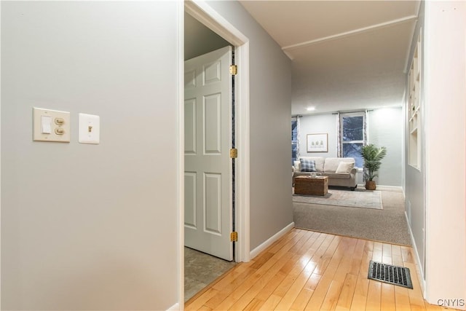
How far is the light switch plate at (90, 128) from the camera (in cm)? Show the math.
Opposite edges: (89, 114), (89, 143)
Actual size ≈ 12.8 cm
Apparent size = 143 − 114 = 29 px
Focal length ≈ 250 px
Distance = focal length × actual size ÷ apparent size = 250 × 12.8 ÷ 29 = 110.3 cm
